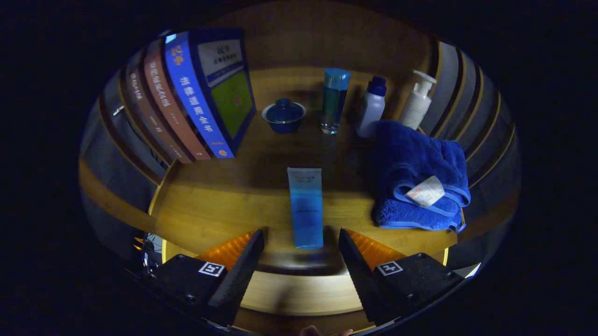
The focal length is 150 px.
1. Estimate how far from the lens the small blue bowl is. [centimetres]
23.2 cm
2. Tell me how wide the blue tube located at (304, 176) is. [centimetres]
3.7 cm
